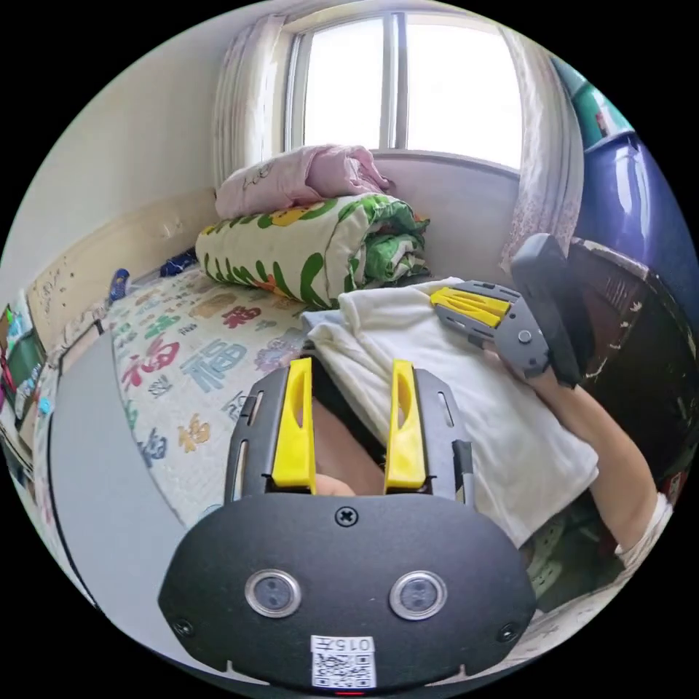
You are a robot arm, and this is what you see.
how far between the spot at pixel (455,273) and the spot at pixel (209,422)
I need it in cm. 145.8
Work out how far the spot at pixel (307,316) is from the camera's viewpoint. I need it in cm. 44.3
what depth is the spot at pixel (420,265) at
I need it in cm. 111.0
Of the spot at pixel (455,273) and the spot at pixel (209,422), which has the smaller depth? spot at pixel (209,422)
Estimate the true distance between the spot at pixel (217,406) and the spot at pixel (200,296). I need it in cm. 97.3
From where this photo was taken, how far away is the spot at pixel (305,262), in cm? 70.0
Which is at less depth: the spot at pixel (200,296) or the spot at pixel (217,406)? spot at pixel (217,406)
